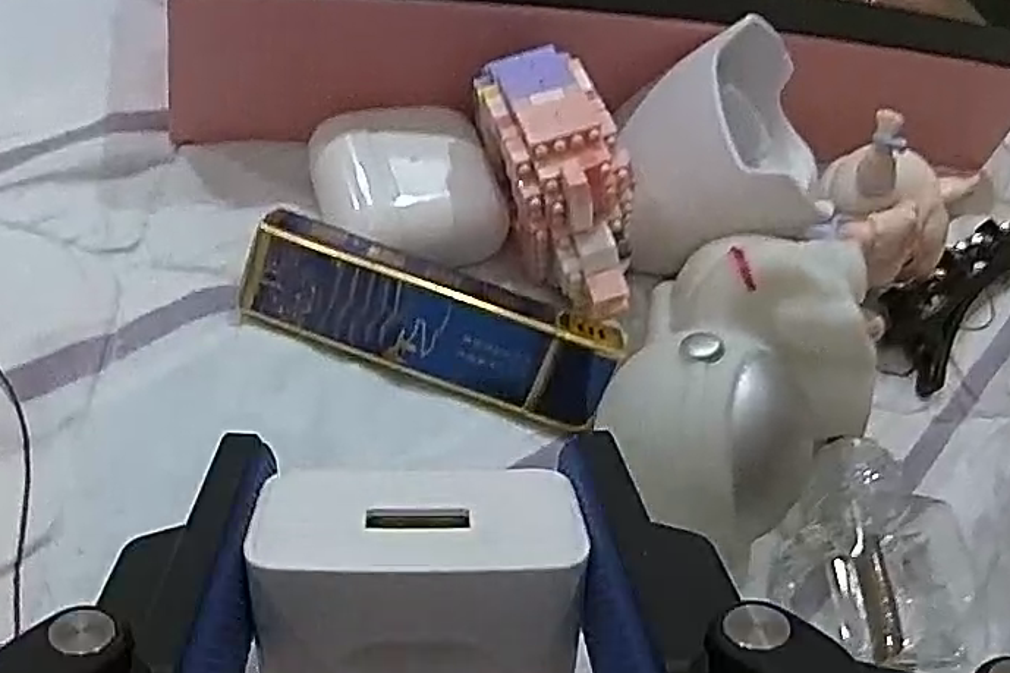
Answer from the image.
Please say whether the pink brick toy appears left or right of the glossy white earbud case at 406,185 in the photo.

right

Is the width of the pink brick toy under 0.01 metres? True or false?

false

For the smooth white charger to reach the long blue-and-gold carton at 431,339, which depth direction relative to the camera is needed: farther or closer?

farther

